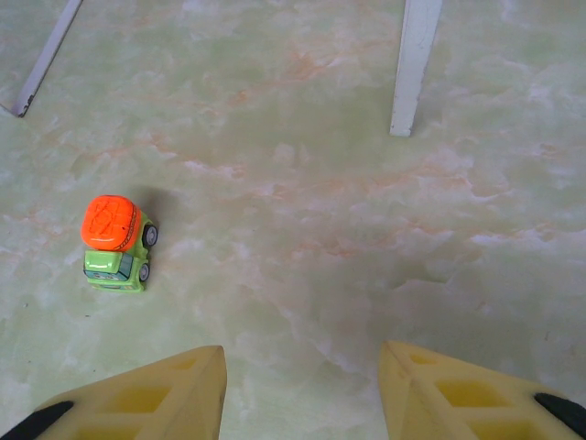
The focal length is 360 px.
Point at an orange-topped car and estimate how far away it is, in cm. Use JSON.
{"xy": [121, 234], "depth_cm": 18.4}
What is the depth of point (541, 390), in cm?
6.5
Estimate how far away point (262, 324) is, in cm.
19.0
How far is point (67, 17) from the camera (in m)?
0.30
